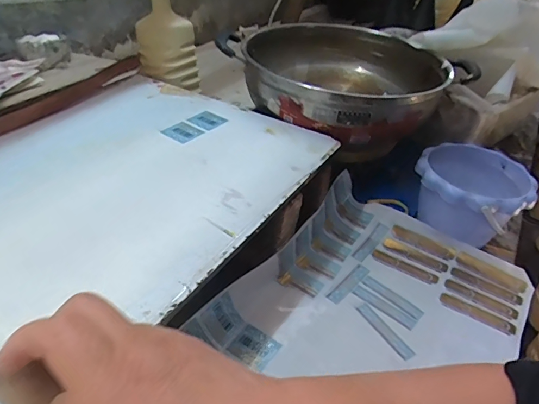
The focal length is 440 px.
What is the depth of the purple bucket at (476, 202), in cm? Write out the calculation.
Endpoints: (418, 195), (537, 195)
True span: about 17.9 cm
Span in the image = 537 - 418 = 119 px
Distance = focal length * true span / span in the image = 440 * 17.9 / 119 = 66.2 cm
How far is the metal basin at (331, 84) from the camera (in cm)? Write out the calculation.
Endpoints: (215, 41), (429, 116)
True span: about 39.1 cm
Span in the image = sqrt((429 - 215)^2 + (116 - 41)^2) = 227 px
Distance = focal length * true span / span in the image = 440 * 39.1 / 227 = 75.8 cm
